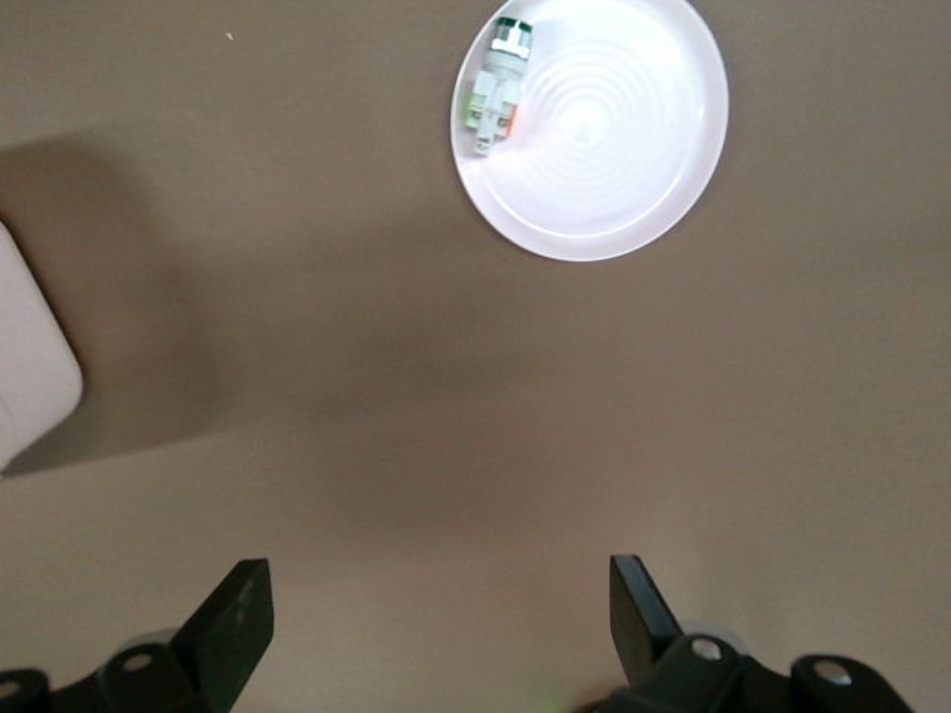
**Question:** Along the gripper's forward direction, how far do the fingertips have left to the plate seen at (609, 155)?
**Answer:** About 26.4 cm.

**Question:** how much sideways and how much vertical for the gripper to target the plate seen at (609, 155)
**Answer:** 10.6 cm to the right / 17.5 cm up.

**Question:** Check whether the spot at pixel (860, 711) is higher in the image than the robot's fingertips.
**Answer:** No.

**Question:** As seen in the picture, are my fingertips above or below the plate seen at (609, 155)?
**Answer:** Below.

